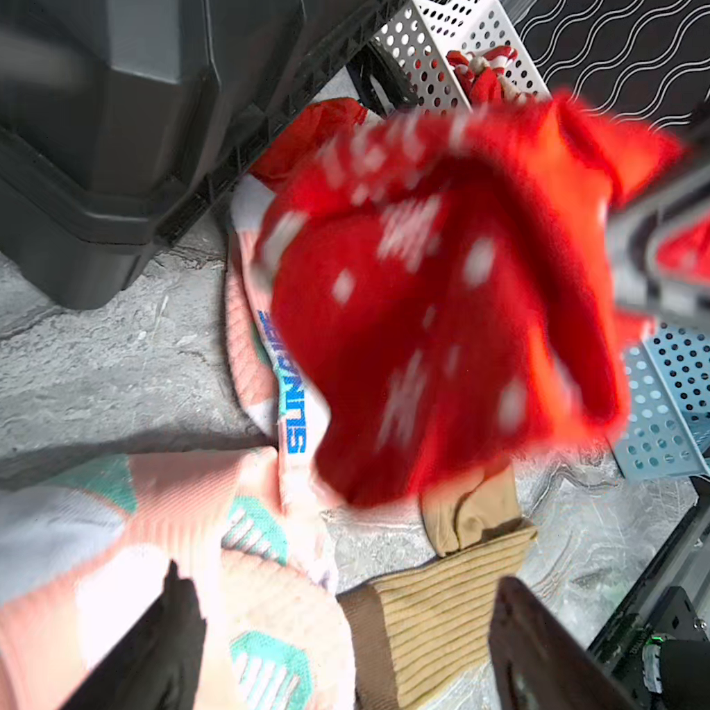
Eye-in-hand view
Right or left: which way to slide the gripper toward the tan ribbed sock located at (417, 614)?
=> Right
Right or left: which way to slide the gripper toward the black toolbox located at (70, 88)?
=> Left
Up or down, in the image from the gripper's camera, to point the fingers at the tan ribbed sock located at (417, 614)?
=> Down
